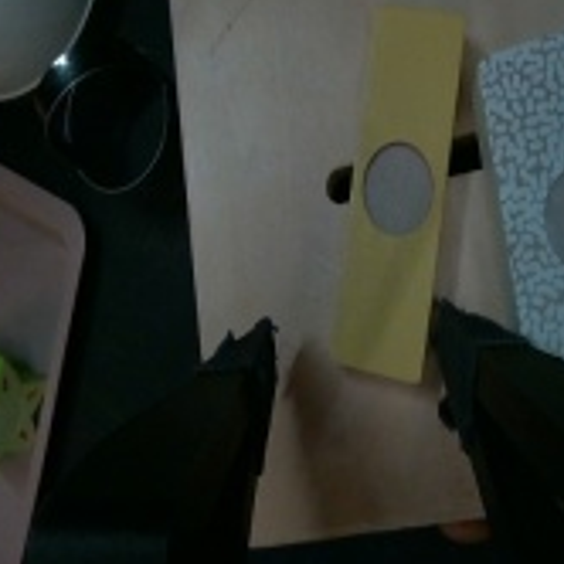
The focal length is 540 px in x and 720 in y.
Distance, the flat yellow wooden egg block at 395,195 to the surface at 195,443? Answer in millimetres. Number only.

79

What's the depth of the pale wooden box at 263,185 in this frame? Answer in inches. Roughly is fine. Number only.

6

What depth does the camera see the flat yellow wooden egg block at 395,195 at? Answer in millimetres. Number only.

142

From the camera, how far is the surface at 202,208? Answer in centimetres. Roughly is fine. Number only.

17

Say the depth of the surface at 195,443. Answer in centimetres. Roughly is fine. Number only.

9

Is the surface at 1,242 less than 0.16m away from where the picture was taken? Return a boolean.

false

